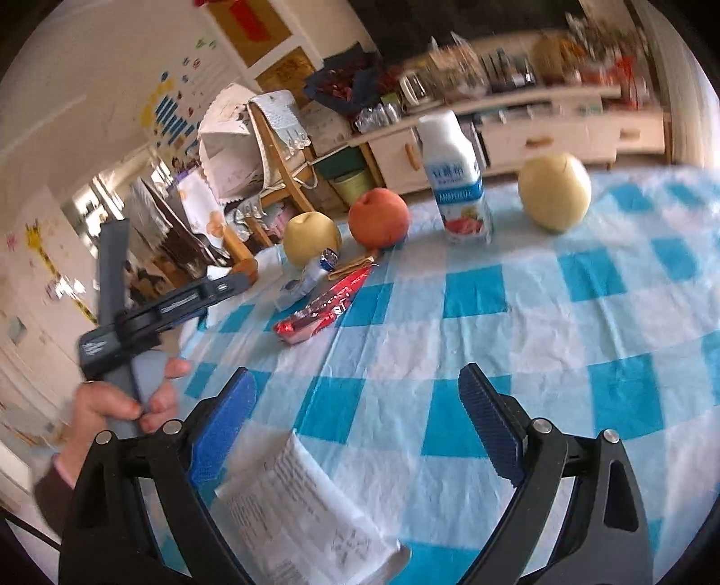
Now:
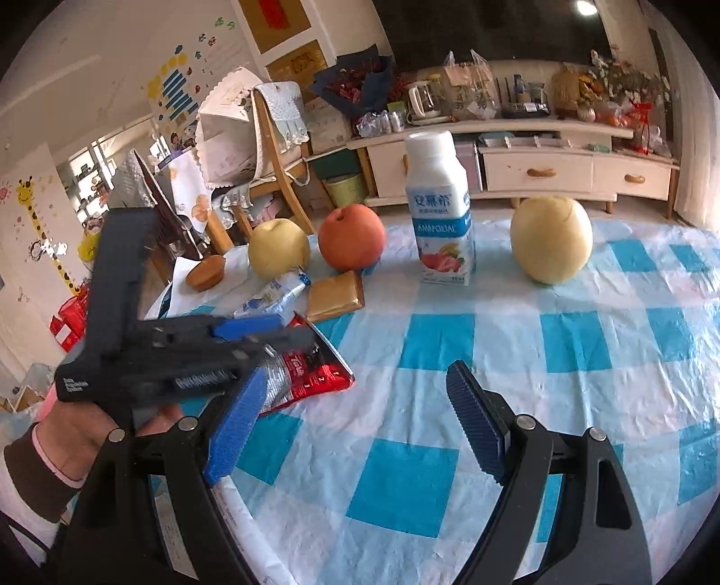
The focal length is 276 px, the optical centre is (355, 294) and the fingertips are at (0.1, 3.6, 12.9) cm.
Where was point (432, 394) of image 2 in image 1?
[477, 335]
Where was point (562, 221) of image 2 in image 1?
[562, 172]
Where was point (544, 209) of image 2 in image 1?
[545, 166]
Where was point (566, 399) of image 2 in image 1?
[593, 320]
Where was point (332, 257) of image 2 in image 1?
[364, 238]
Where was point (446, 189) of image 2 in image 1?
[458, 159]
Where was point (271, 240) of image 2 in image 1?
[305, 231]
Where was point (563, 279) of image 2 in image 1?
[572, 224]
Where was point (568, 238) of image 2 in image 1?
[569, 186]
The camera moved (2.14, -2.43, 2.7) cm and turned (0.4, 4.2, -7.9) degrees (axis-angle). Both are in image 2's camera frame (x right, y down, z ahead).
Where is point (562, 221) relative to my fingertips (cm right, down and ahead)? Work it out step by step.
Match in image 1: (562, 172)
Lens distortion: too large to triangulate
Depth by eye ≈ 16.4 cm
Right of the camera ≈ 16.0 cm
Down from the camera ≈ -5.6 cm
Offset = (right, down, depth) - fingertips = (16.0, -5.6, 16.4) - (0.1, 3.6, 12.9) = (15.9, -9.2, 3.5) cm
If I closed now, would that point be between the fingertips? no
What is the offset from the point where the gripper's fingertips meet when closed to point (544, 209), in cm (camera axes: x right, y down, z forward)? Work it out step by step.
Match in image 1: (545, 166)
Lens distortion: too large to triangulate
Depth by eye ≈ 17.4 cm
Right of the camera ≈ 14.9 cm
Down from the camera ≈ -6.7 cm
Offset = (right, down, depth) - fingertips = (14.9, -6.7, 17.4) - (0.1, 3.6, 12.9) = (14.8, -10.3, 4.5) cm
If I closed now, would that point be between the fingertips? no
